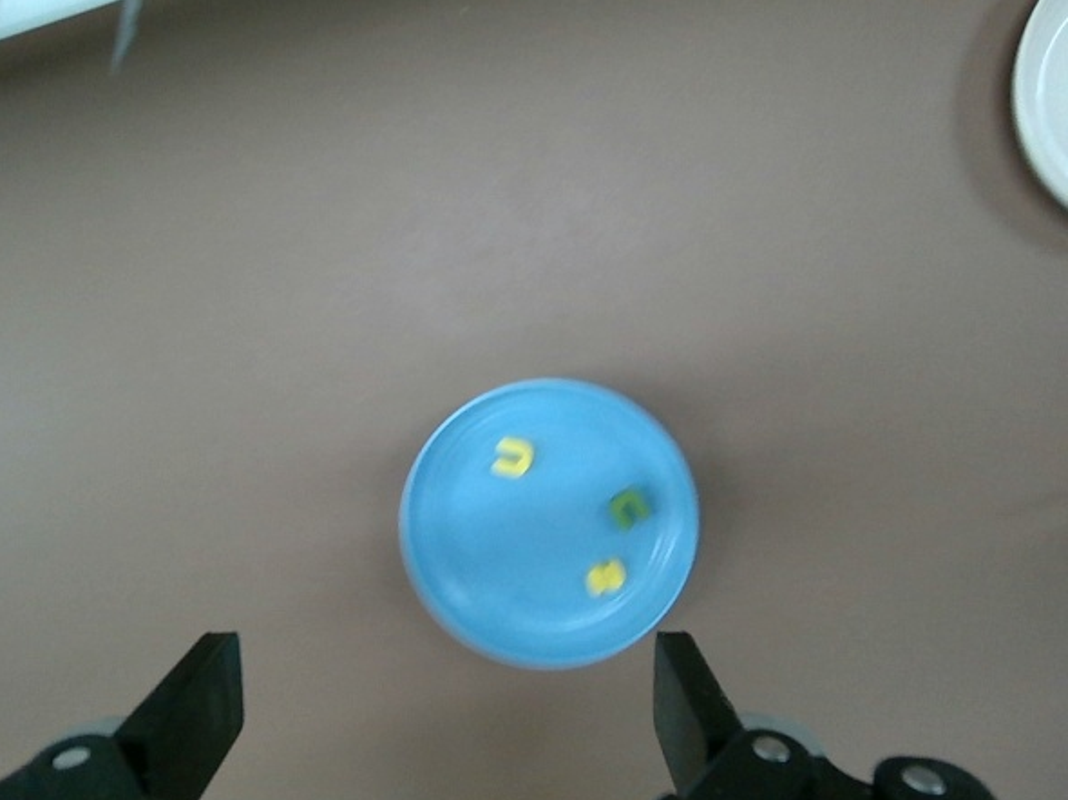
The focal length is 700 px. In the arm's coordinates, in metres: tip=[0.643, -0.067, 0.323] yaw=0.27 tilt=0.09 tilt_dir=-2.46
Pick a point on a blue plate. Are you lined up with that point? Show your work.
Blue plate: at (551, 500)
Going straight down, the gripper lands at: (516, 415)
Offset right in the picture ~ 0.023 m
Offset up in the picture ~ -0.060 m
Picture right, in the arm's axes = (cos(yaw), sin(yaw)) = (cos(0.27), sin(0.27)) = (0.964, 0.267)
Picture up, in the arm's axes = (-sin(yaw), cos(yaw)) = (-0.267, 0.964)
Move = offset right * picture right + offset up * picture up = 0.023 * (0.964, 0.267) + (-0.060) * (-0.267, 0.964) = (0.038, -0.052) m
Goal = tip + move = (0.643, -0.067) + (0.038, -0.052) = (0.681, -0.119) m
Distance to move = sqrt(0.038**2 + (-0.052)**2) = 0.064 m
Lined up (within 0.02 m)? 0.064 >= 0.02, so no
